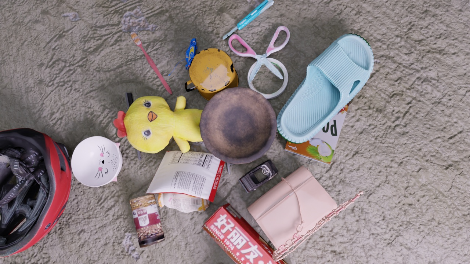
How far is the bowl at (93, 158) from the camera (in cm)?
77.5
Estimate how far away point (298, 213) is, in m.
0.594
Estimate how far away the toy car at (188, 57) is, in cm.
79.5
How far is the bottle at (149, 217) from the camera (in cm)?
74.3
